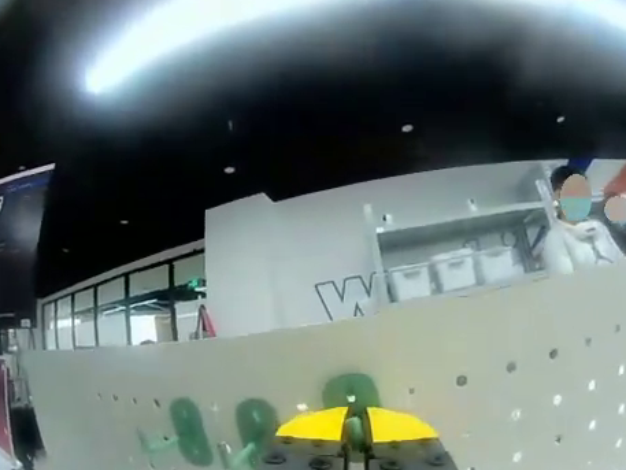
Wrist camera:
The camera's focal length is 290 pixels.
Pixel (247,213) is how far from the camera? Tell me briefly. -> Pixel (247,213) lies at roughly 3.04 meters from the camera.
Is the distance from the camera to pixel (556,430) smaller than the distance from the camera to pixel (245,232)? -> yep
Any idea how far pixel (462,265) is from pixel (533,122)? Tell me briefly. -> The 3D distance between pixel (462,265) and pixel (533,122) comes to 1.76 meters.
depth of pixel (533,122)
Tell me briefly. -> From the viewpoint of this photo, pixel (533,122) is 2.08 meters away.
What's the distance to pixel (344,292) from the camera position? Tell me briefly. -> In camera coordinates, pixel (344,292) has a depth of 2.64 meters.
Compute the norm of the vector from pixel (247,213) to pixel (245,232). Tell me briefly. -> The actual distance between pixel (247,213) and pixel (245,232) is close to 0.22 meters.
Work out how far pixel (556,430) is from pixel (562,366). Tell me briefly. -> Pixel (556,430) and pixel (562,366) sit about 0.04 meters from each other.
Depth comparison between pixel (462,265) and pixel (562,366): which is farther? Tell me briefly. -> Looking at pixel (462,265) and pixel (562,366), the one further back is pixel (462,265).
